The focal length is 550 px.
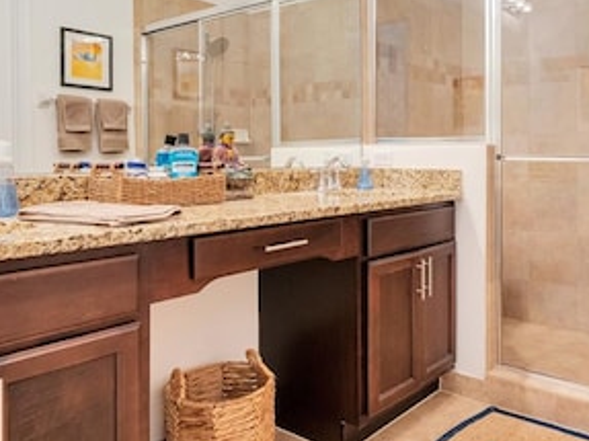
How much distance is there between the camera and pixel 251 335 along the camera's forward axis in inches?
87.2

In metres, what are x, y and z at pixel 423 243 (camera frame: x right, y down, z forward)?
(0.52, 0.09, 2.11)

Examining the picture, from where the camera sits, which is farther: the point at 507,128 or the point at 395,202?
the point at 507,128

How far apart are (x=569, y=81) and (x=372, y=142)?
109 cm

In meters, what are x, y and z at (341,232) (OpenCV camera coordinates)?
(0.17, 0.03, 1.78)

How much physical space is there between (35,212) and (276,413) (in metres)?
1.14

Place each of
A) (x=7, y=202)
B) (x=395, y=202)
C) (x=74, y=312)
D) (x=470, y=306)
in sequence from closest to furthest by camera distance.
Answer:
(x=74, y=312) < (x=7, y=202) < (x=395, y=202) < (x=470, y=306)

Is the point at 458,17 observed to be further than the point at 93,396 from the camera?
Yes

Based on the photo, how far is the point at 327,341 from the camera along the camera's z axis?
6.45 feet

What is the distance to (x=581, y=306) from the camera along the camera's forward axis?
2693mm

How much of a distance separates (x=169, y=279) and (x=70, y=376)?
0.26 m

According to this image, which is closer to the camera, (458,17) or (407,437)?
(407,437)

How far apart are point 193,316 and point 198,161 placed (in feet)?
1.78

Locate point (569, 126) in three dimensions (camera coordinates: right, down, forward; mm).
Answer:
(1410, -477, 2551)

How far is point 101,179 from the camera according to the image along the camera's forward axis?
1.71 m

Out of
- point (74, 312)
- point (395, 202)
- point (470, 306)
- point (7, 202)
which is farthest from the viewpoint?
point (470, 306)

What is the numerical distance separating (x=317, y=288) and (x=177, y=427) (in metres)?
0.58

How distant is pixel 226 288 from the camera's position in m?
2.12

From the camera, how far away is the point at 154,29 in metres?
1.81

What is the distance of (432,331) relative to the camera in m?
2.18

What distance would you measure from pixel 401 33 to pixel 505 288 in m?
1.35

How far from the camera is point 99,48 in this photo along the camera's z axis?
1718mm

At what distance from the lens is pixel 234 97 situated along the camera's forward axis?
2182 millimetres
